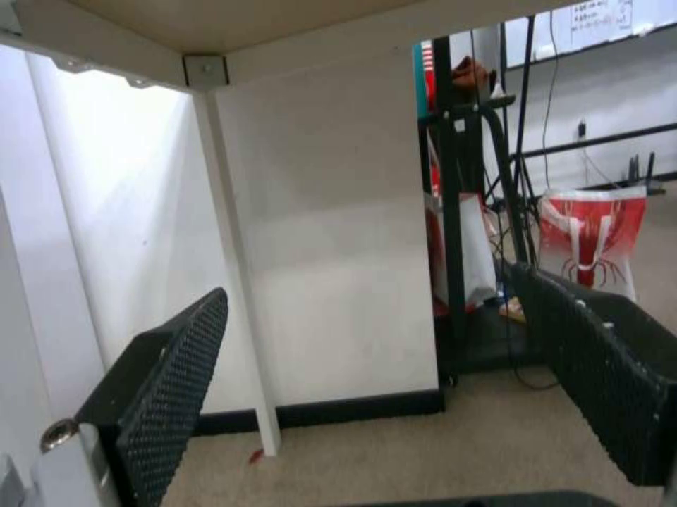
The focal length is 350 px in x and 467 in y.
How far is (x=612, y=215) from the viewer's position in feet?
3.71

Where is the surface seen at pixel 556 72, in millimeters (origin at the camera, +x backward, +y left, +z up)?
(-2526, -1596, 1048)

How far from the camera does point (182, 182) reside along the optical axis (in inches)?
32.88

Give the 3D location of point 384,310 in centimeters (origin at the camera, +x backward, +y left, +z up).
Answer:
(-85.1, -10.8, -9.3)

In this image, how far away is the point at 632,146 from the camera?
2548mm

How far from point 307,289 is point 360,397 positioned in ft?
0.85

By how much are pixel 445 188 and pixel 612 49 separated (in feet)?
8.24

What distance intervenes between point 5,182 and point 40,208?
7.6cm

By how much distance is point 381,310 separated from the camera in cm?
85.2

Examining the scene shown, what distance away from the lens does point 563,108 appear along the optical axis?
8.482ft

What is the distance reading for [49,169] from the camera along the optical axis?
30.80 inches

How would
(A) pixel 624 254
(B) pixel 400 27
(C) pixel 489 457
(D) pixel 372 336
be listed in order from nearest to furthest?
(B) pixel 400 27 → (C) pixel 489 457 → (D) pixel 372 336 → (A) pixel 624 254

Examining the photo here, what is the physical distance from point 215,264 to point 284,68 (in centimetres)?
41.6

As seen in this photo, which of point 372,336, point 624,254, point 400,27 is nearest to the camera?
point 400,27

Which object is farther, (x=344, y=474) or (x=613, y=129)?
(x=613, y=129)

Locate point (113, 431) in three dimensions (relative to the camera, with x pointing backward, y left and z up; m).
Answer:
(-0.067, 0.045, -0.025)

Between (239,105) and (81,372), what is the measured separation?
650mm

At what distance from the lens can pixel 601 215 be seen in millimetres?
1145

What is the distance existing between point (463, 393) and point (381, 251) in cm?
38.7

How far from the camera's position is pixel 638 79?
248.7 cm

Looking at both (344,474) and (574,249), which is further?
(574,249)

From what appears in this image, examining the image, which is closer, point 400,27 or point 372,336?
point 400,27

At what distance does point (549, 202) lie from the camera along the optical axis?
4.062ft
